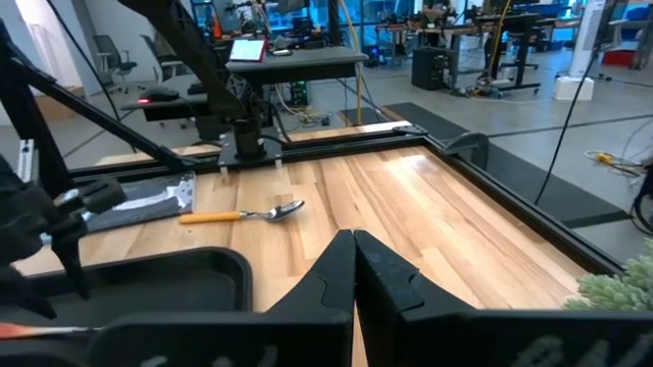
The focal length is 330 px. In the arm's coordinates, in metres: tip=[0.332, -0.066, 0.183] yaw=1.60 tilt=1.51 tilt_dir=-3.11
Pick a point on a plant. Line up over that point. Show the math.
Plant: pixel (622, 294)
Where the gripper would land: below the image
Offset right in the image: about 0.157 m
Offset up in the image: about 0.052 m
Image right, in the arm's axes = (cos(yaw), sin(yaw)) = (cos(1.60), sin(1.60)) = (-0.029, 1.000)
Image up, in the arm's axes = (-sin(yaw), cos(yaw)) = (-1.000, -0.029)
Move = offset right * image right + offset up * image up = 0.157 * (-0.029, 1.000) + 0.052 * (-1.000, -0.029) = (-0.057, 0.155) m
Target = tip + move = (0.332, -0.066) + (-0.057, 0.155) = (0.275, 0.089) m
Length of the move = sqrt((-0.057)^2 + 0.155^2) = 0.165 m
Lined up before the move (within 0.02 m)? 0.165 >= 0.02, so no
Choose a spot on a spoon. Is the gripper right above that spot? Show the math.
Spoon: pixel (282, 210)
Where the gripper would land: below the image
Offset right in the image: about -0.078 m
Offset up in the image: about 0.332 m
Image right, in the arm's axes = (cos(yaw), sin(yaw)) = (cos(1.60), sin(1.60)) = (-0.029, 1.000)
Image up, in the arm's axes = (-sin(yaw), cos(yaw)) = (-1.000, -0.029)
Move = offset right * image right + offset up * image up = -0.078 * (-0.029, 1.000) + 0.332 * (-1.000, -0.029) = (-0.330, -0.088) m
Target = tip + move = (0.332, -0.066) + (-0.330, -0.088) = (0.002, -0.154) m
Length of the move = sqrt((-0.330)^2 + (-0.088)^2) = 0.342 m
Lined up (within 0.02 m)? 0.342 >= 0.02, so no
